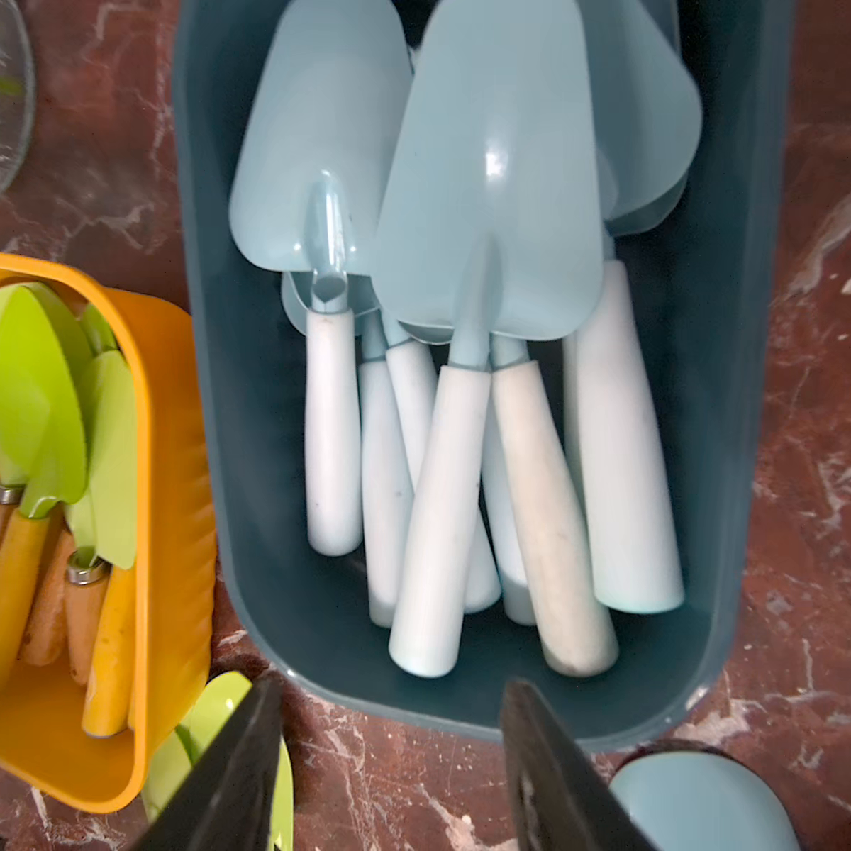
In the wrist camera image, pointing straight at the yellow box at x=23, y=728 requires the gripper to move down.
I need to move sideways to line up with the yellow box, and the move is 8 inches left.
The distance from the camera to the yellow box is 10 inches.
